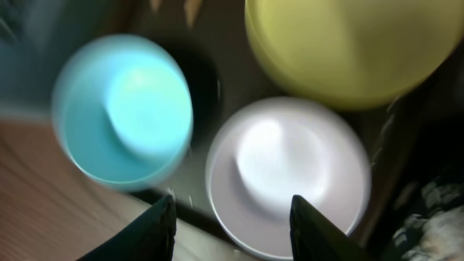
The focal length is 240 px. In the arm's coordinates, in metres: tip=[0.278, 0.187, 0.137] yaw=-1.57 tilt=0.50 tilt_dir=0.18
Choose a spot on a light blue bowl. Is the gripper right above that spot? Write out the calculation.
Light blue bowl: pixel (123, 115)
Going straight down, the gripper lands at: (244, 174)
Offset right in the image ≈ -0.130 m
Offset up in the image ≈ 0.060 m
Image right, in the arm's axes = (cos(yaw), sin(yaw)) = (cos(-1.57), sin(-1.57)) = (0.001, -1.000)
Image up, in the arm's axes = (-sin(yaw), cos(yaw)) = (1.000, 0.001)
Move = offset right × image right + offset up × image up = -0.130 × (0.001, -1.000) + 0.060 × (1.000, 0.001) = (0.060, 0.130) m
Target = tip + move = (0.278, 0.187) + (0.060, 0.130) = (0.338, 0.317) m
Length of the move = √(0.060² + 0.130²) = 0.143 m
Lined up (within 0.02 m)? 0.143 ≥ 0.02, so no
